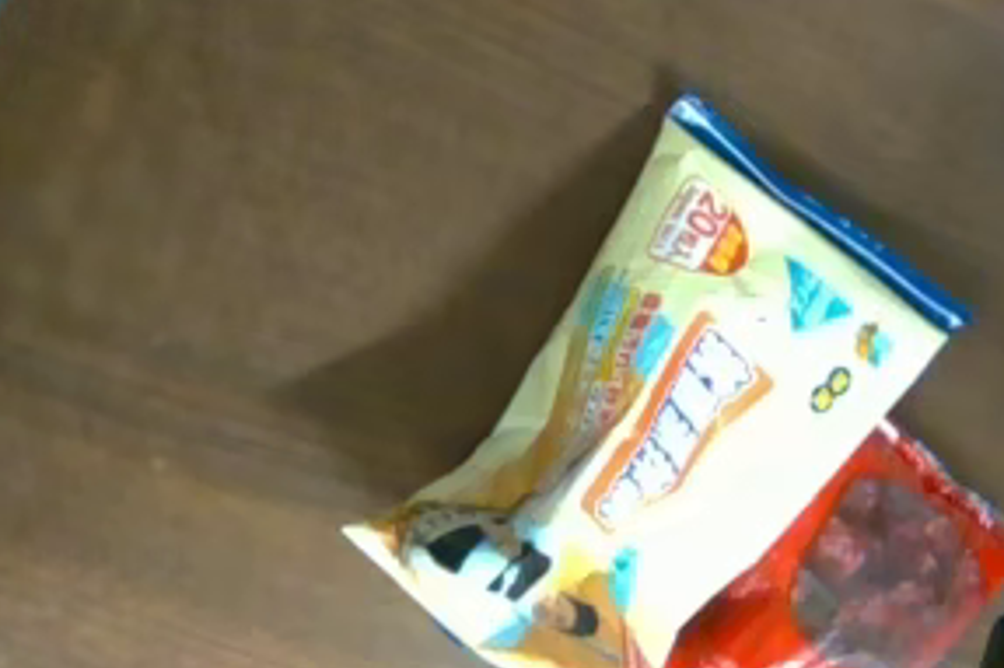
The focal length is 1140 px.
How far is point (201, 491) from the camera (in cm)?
42.3
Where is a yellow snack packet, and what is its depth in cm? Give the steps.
Position in the image: (750, 334)
Edge pixels: (494, 658), (835, 215)
Size in pixels = √((835 - 494)² + (658 - 215)²) = 559 px
Physical size ≈ 20.6 cm
Depth = focal length · physical size / size in pixels = 1140 · 20.6 / 559 = 42.0 cm
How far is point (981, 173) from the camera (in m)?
0.468
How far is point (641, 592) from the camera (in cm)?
40.9
